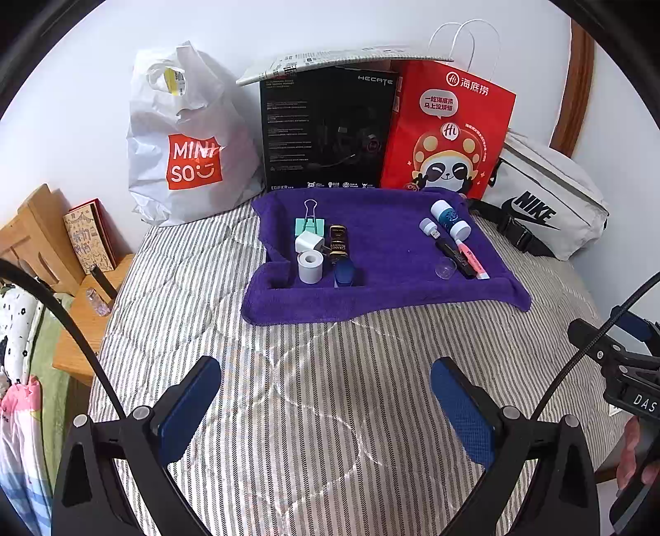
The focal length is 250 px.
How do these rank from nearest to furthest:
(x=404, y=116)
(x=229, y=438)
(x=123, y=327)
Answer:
1. (x=229, y=438)
2. (x=123, y=327)
3. (x=404, y=116)

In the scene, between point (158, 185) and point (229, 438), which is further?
point (158, 185)

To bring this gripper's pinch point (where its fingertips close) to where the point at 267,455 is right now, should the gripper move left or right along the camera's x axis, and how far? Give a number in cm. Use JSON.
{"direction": "left", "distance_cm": 5.3}

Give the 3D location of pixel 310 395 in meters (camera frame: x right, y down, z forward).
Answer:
(-0.015, 0.105, 0.228)

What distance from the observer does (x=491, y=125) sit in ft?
1.041

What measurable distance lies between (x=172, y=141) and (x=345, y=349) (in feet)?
1.190

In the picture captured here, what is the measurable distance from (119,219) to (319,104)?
596 mm

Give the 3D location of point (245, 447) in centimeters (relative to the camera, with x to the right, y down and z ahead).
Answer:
(-7.3, 14.7, 18.9)

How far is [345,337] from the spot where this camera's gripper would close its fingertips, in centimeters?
14.3

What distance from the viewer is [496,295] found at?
29.7 cm

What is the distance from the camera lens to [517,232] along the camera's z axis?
380mm

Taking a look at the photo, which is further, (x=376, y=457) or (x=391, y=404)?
(x=391, y=404)

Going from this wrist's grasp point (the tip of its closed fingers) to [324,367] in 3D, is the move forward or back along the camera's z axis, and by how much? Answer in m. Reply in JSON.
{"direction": "forward", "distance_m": 0.117}

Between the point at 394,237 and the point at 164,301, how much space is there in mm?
340

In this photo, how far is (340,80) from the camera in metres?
0.284

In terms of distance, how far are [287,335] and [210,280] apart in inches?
5.24

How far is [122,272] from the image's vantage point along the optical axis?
1.771ft

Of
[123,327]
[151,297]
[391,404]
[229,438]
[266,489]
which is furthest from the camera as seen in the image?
[151,297]

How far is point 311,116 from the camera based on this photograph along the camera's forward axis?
32.8cm

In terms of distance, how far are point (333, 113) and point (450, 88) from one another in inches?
7.89

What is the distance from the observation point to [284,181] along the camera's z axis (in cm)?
41.6

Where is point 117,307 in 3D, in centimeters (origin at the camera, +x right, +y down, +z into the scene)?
(-29.9, 3.1, 27.3)

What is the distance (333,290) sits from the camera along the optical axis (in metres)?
0.263

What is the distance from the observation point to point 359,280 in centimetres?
31.3

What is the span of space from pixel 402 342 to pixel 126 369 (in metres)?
0.328

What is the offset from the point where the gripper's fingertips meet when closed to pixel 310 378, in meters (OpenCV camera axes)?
(-0.015, 0.056, 0.109)

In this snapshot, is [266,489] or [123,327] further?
[123,327]
